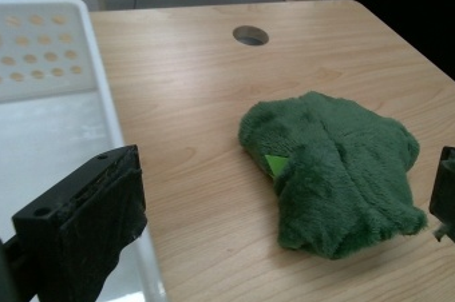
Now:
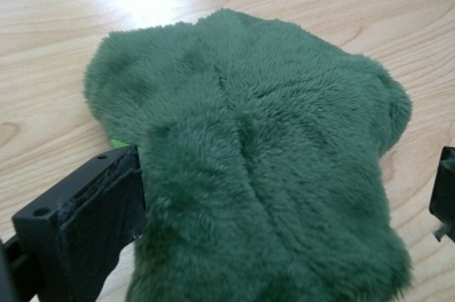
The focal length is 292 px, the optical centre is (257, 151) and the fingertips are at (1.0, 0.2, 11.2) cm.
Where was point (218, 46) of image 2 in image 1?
[319, 110]
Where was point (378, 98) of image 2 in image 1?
[402, 139]
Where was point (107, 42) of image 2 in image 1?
[258, 105]
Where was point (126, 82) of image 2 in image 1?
[273, 126]
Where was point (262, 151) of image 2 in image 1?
[350, 159]
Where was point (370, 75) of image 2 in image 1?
[396, 128]
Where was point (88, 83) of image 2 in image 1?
[244, 127]
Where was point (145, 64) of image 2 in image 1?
[281, 118]
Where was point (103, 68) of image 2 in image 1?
[256, 119]
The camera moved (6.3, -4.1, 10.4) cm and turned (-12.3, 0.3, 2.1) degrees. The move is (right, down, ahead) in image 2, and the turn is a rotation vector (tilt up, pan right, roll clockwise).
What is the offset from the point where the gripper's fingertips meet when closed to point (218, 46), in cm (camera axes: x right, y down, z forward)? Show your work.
Match in image 1: (319, 110)
Lens distortion: small
With the camera's turn undone = (319, 110) rotated by (12.3, -0.3, -2.1) degrees = (318, 41)
Shift in x = 318 − 218 = 100 px
Pixels from centre = 318 − 257 = 61 px
Depth = (focal length × move right − pixels from centre × move ahead) ÷ shift = (292 × 6.3 − 61 × 10.4) ÷ 100 = (1839.6 − 634.4) ÷ 100 = 1205.2 ÷ 100 = 12.1 cm
Right of the camera = (x − centre x) × depth ÷ focal length = (218 − 257) × 12.1 ÷ 292 = -1.6 cm
Down from the camera = (y − centre y) × depth ÷ focal length = (46 − 151) × 12.1 ÷ 292 = -4.4 cm
From the fingertips = (right, down, depth) − fingertips = (-1.6, -4.4, 12.1) − (1.0, 0.2, 11.2) = (-2.6, -4.6, 0.9) cm
Between the fingers? no
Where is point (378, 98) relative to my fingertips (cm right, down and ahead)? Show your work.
Match in image 1: (402, 139)
Lens distortion: small
With the camera's turn undone = (402, 139) rotated by (12.3, -0.3, -2.1) degrees = (403, 69)
Shift in y = 69 − 98 = -29 px
Pixels from centre = 69 − 151 = -82 px
Depth = (focal length × move down − pixels from centre × move ahead) ÷ shift = (292 × (-4.1) − (-82) × 10.4) ÷ (-29) = (-1197.2 − (-852.8)) ÷ (-29) = -344.4 ÷ (-29) = 11.9 cm
Right of the camera = (x − centre x) × depth ÷ focal length = (378 − 257) × 11.9 ÷ 292 = 4.9 cm
Down from the camera = (y − centre y) × depth ÷ focal length = (98 − 151) × 11.9 ÷ 292 = -2.2 cm
From the fingertips = (right, down, depth) − fingertips = (4.9, -2.2, 11.9) − (1.0, 0.2, 11.2) = (3.9, -2.4, 0.7) cm
Between the fingers? no
